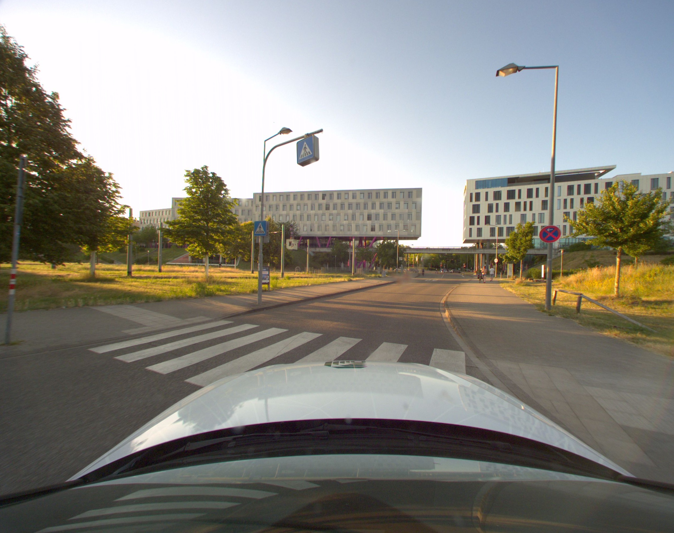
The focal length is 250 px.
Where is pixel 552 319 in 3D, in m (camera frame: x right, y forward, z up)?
(5.74, 6.87, -1.45)

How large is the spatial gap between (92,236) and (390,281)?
23318 mm

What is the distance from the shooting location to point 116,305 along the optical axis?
841cm

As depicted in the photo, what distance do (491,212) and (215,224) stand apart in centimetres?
7563

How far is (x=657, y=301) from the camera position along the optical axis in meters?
10.6

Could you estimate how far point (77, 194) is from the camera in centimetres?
1137

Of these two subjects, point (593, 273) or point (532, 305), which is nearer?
point (532, 305)

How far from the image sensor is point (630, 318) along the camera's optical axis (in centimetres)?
748

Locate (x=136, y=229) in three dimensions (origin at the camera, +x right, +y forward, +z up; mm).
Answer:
(-16117, 19815, 2741)

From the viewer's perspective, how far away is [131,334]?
5.72 metres

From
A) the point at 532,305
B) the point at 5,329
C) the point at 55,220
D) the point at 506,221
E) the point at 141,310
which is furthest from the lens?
the point at 506,221

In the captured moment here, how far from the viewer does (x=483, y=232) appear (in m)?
73.8

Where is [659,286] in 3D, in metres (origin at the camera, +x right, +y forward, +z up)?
(15.31, 12.17, -1.02)

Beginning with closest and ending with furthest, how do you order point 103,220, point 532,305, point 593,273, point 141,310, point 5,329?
point 5,329 → point 141,310 → point 532,305 → point 103,220 → point 593,273

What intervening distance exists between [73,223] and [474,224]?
269ft

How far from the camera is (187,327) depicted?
631 centimetres

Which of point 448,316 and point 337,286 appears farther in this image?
point 337,286

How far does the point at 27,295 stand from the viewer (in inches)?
402

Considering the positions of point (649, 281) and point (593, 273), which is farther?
point (593, 273)

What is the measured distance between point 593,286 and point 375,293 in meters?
14.4

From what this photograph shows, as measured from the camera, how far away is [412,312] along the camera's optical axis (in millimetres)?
8391

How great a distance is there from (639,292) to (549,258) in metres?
60.3

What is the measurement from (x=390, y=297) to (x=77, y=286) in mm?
16970
